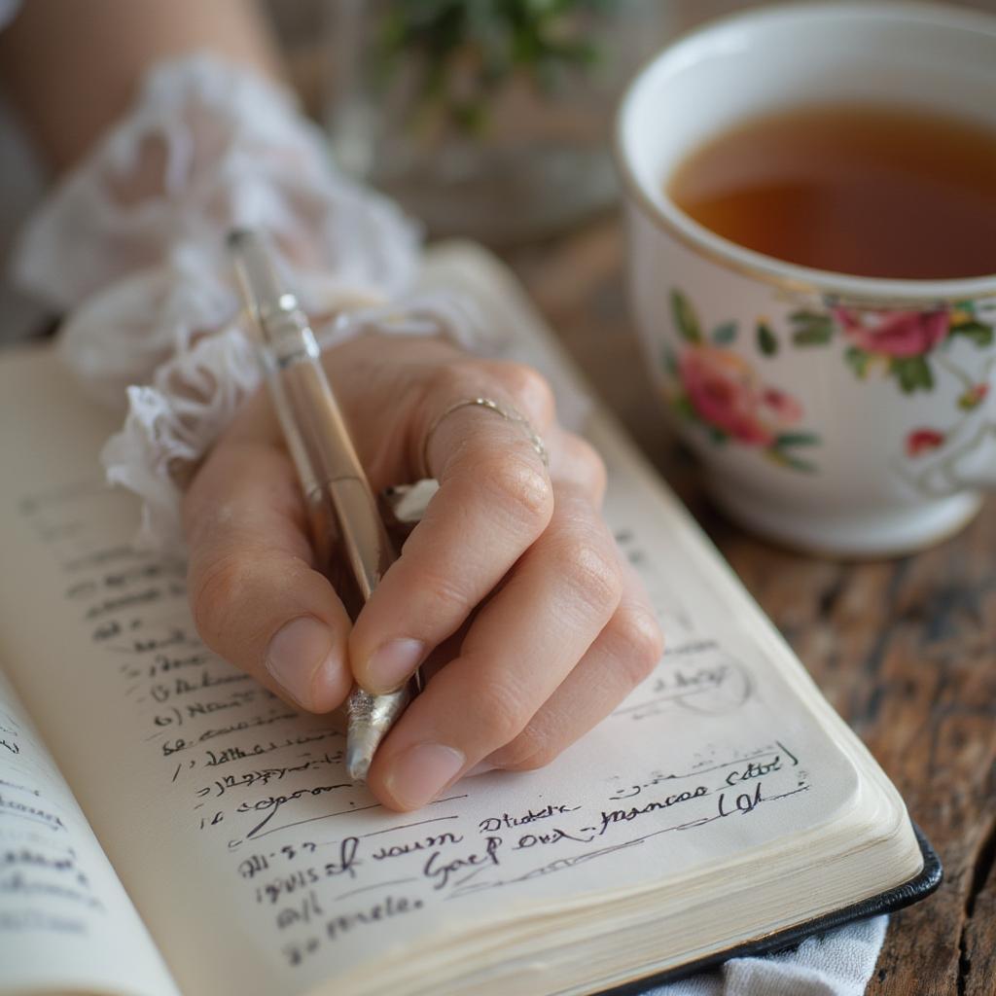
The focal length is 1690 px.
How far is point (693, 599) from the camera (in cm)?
35.0
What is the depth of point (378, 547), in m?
0.306
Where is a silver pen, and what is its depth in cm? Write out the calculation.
Position in the image: (320, 472)
Endpoints: (256, 233), (364, 775)
Span in the image = sqrt((364 - 256)**2 + (775 - 233)**2) = 553 px
Real span ~ 10.6 cm
Distance from the camera = focal length * real span / span in the image = 1690 * 10.6 / 553 = 32.4 cm
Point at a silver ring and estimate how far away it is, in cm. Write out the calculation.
Position in the image: (497, 410)
Endpoints: (429, 426), (538, 432)
Span in the image = sqrt((538 - 429)**2 + (432 - 426)**2) = 109 px
Real span ~ 2.1 cm
Distance from the camera = focal length * real span / span in the image = 1690 * 2.1 / 109 = 32.6 cm
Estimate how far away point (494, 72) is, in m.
0.465
